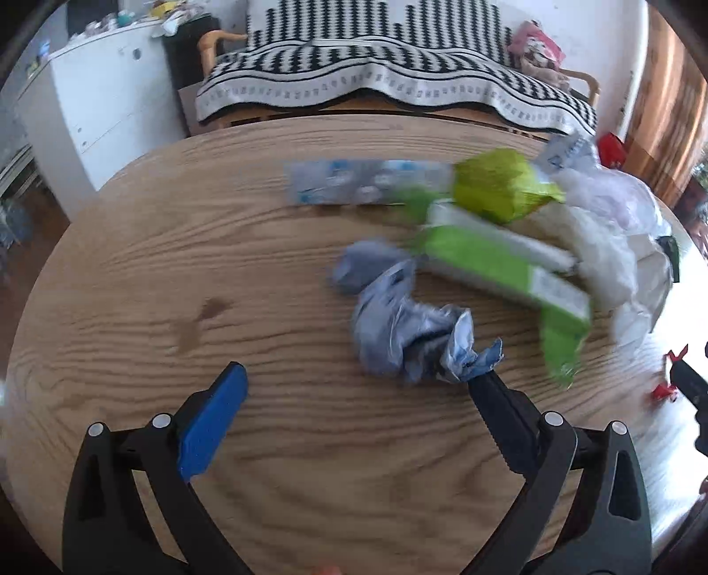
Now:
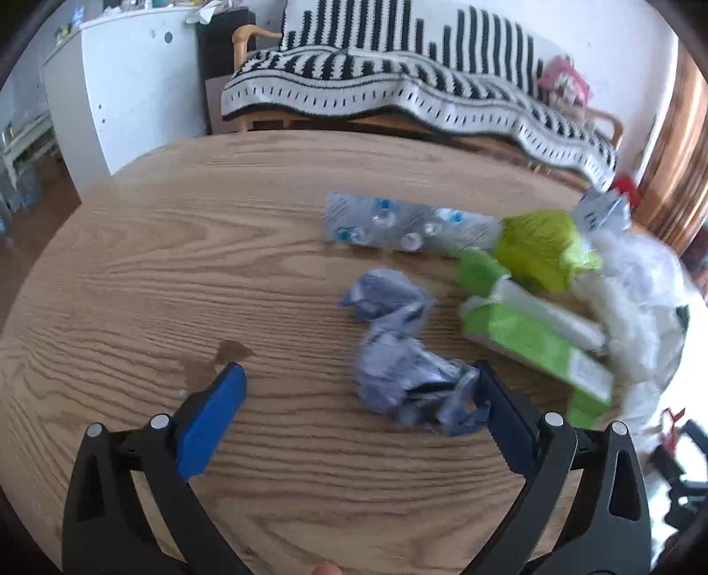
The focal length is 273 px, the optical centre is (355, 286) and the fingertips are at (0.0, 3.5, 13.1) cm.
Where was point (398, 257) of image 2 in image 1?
[362, 212]
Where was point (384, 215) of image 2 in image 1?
[338, 174]
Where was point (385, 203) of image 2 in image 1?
[337, 164]
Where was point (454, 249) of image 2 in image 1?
[412, 197]
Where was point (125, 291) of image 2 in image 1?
[121, 278]
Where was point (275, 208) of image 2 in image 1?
[249, 187]
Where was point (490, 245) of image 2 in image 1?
[444, 189]
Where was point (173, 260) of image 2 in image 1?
[161, 244]
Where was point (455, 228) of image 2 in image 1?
[408, 177]
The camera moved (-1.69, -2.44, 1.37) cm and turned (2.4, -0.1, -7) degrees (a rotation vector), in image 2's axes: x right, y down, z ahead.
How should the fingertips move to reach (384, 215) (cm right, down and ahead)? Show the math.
Same point in image 1: (338, 174)
Lens distortion: too large to triangulate
Estimated depth ≈ 15.1 cm
Right of the camera ≈ 1.7 cm
Down from the camera ≈ -4.1 cm
Offset = (right, down, depth) - fingertips = (1.7, -4.1, 15.1) - (0.0, 3.5, 13.1) = (1.7, -7.6, 2.0) cm
Would the fingertips close on that exact spot? no
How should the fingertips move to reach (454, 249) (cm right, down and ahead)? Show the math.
Same point in image 1: (412, 197)
Lens distortion: too large to triangulate
Estimated depth ≈ 16.0 cm
Right of the camera ≈ 6.2 cm
Down from the camera ≈ -2.3 cm
Offset = (right, down, depth) - fingertips = (6.2, -2.3, 16.0) - (0.0, 3.5, 13.1) = (6.2, -5.8, 2.9) cm
Would the fingertips close on that exact spot? no
